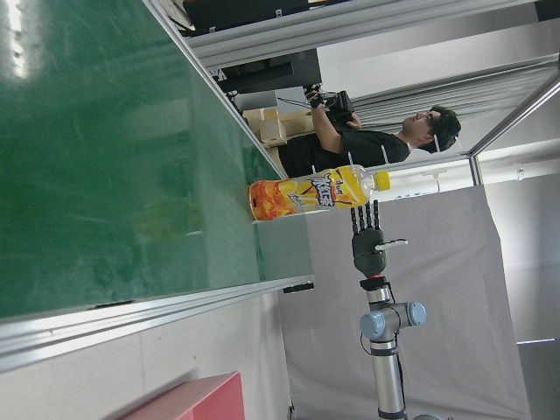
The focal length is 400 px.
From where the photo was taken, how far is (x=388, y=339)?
1.203 m

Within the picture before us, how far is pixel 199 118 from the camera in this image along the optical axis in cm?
44.3

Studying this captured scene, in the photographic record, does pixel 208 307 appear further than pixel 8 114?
Yes

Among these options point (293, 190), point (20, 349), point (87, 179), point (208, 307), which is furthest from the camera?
point (293, 190)

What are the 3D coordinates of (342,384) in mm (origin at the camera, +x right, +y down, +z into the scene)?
(252, 719, 1662)

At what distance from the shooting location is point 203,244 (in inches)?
15.37

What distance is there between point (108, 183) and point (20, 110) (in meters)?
0.068

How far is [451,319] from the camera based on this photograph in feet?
5.290

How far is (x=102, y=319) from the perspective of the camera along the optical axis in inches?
8.44

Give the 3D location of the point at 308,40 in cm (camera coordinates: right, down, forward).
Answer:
(4.2, -26.6, 63.4)

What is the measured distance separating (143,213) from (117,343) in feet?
1.255

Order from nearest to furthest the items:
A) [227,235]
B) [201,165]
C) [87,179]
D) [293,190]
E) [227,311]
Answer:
[87,179], [201,165], [227,235], [293,190], [227,311]

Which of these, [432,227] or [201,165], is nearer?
[201,165]

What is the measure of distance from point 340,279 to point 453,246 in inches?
18.87

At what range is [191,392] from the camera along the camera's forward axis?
66.1 cm

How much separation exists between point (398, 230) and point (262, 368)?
798 mm

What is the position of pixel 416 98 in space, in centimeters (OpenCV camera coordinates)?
(91.5, -75.9, 274.3)

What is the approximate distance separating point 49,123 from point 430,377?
5.644 feet

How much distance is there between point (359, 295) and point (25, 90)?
1.620 meters

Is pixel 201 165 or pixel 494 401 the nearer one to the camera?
pixel 201 165

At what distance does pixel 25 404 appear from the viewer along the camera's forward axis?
0.409 m

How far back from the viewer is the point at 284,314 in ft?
5.719

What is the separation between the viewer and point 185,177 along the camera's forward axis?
1.221ft
